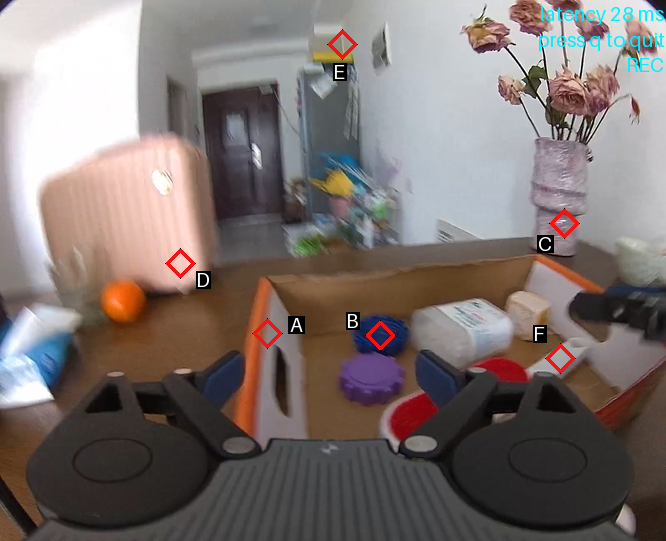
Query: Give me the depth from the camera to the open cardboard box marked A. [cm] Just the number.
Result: 22.7
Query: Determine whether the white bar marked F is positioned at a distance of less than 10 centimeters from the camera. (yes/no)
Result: no
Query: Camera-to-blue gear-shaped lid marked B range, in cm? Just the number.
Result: 29.5
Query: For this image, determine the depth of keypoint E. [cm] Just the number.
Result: 288.8
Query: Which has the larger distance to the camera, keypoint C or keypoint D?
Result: keypoint C
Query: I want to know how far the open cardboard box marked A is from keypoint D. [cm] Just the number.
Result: 27.9
